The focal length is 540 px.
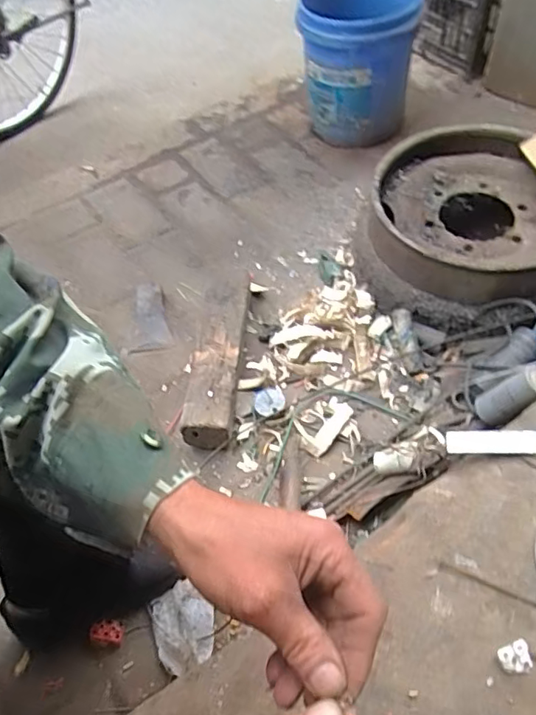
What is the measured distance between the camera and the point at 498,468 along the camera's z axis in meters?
0.665

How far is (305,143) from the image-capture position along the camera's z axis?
61.05 inches

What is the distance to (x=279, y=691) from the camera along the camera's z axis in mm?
272

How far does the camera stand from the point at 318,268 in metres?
1.177

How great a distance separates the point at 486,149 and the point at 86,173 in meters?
0.984

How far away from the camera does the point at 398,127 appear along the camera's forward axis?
55.74 inches

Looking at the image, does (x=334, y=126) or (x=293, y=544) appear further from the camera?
(x=334, y=126)

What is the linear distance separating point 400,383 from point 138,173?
93.5 centimetres

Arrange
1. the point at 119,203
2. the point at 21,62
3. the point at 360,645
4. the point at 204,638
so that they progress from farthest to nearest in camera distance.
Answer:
the point at 21,62, the point at 119,203, the point at 204,638, the point at 360,645

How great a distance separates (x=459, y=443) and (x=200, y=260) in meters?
0.754

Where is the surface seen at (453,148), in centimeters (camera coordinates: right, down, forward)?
(38.0, -41.1, 117.0)

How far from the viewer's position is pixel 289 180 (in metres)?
1.433

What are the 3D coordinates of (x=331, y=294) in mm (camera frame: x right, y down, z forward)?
(128, -115, 1110)

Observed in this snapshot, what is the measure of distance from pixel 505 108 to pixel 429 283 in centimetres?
83.9

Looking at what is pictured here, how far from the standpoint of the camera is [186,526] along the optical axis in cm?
27.7

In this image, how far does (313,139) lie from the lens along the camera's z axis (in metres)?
1.544

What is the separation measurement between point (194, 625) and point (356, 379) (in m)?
0.489

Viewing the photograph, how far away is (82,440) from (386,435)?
673 mm

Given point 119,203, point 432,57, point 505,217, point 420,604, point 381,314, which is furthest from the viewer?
point 432,57

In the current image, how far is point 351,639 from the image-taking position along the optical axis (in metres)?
0.263

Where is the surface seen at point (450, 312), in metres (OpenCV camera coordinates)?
(0.324, -0.072, 0.974)

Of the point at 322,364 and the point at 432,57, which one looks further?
the point at 432,57

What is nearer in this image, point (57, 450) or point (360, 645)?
point (360, 645)
